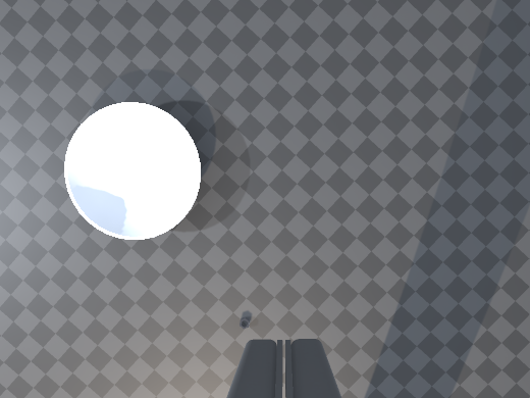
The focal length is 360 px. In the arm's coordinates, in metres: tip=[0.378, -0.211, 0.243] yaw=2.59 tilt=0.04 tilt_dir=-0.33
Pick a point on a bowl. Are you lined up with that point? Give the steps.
Bowl: at (133, 170)
Going straight down, the gripper lands at: (294, 216)
Offset right in the image ≈ -0.159 m
Offset up in the image ≈ 0.045 m
Image right, in the arm's axes = (cos(yaw), sin(yaw)) = (cos(2.59), sin(2.59)) = (-0.852, 0.524)
Image up, in the arm's axes = (-sin(yaw), cos(yaw)) = (-0.524, -0.852)
Move = offset right × image right + offset up × image up = -0.159 × (-0.852, 0.524) + 0.045 × (-0.524, -0.852) = (0.112, -0.122) m
Target = tip + move = (0.378, -0.211) + (0.112, -0.122) = (0.490, -0.333) m
Length of the move = √(0.112² + (-0.122)²) = 0.166 m
Lined up (within 0.02 m)? 0.166 ≥ 0.02, so no
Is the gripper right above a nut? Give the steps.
Nut: at (245, 326)
Going straight down, the gripper lands at: (294, 216)
Offset right in the image ≈ -0.049 m
Offset up in the image ≈ -0.111 m
Image right, in the arm's axes = (cos(yaw), sin(yaw)) = (cos(2.59), sin(2.59)) = (-0.852, 0.524)
Image up, in the arm's axes = (-sin(yaw), cos(yaw)) = (-0.524, -0.852)
Move = offset right × image right + offset up × image up = -0.049 × (-0.852, 0.524) + (-0.111) × (-0.524, -0.852) = (0.100, 0.069) m
Target = tip + move = (0.378, -0.211) + (0.100, 0.069) = (0.478, -0.142) m
Length of the move = √(0.100² + 0.069²) = 0.121 m
Lined up (within 0.02 m)? 0.121 ≥ 0.02, so no
